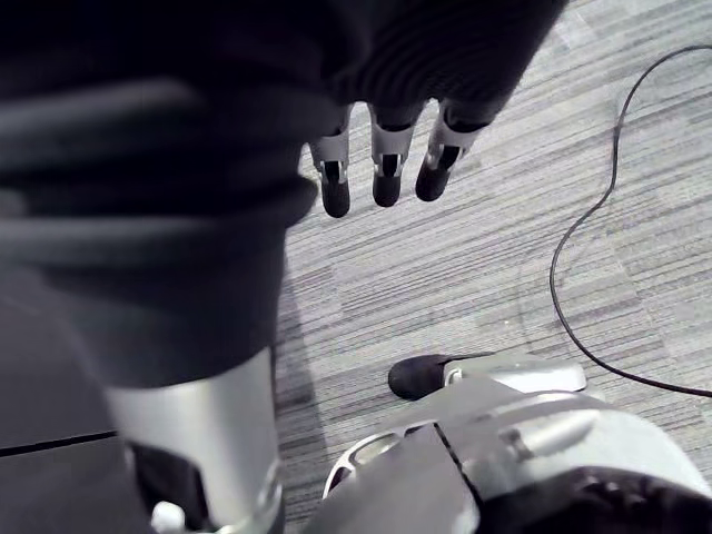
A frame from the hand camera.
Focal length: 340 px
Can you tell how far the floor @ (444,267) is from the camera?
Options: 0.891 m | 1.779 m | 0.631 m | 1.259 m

0.631 m

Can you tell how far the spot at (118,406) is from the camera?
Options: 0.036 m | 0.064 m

0.064 m

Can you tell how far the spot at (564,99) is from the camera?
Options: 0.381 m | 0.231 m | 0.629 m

0.629 m

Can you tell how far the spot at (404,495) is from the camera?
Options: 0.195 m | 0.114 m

0.114 m

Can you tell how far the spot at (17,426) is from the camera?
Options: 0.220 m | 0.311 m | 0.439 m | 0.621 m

0.220 m

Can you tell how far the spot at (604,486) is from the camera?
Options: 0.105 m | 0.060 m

0.105 m

